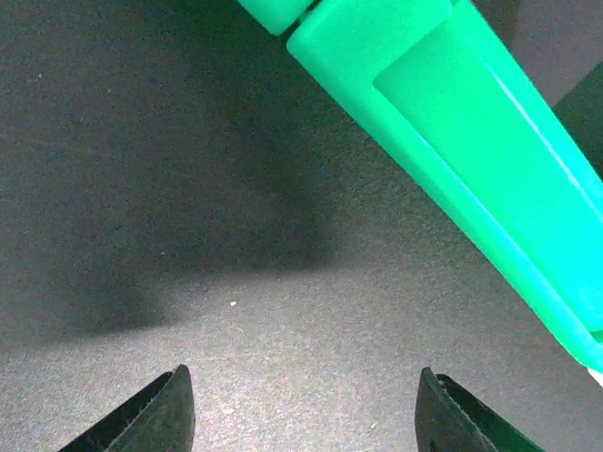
Depth of the spot at pixel (347, 267) minus depth of the spot at pixel (408, 1)? Answer: Approx. 2 inches.
Depth of the spot at pixel (167, 331) minus depth of the spot at pixel (493, 425)? Answer: Approx. 2 inches.
Depth of the spot at pixel (412, 374) minus depth of the spot at pixel (267, 79)? Answer: Approx. 1 inch.
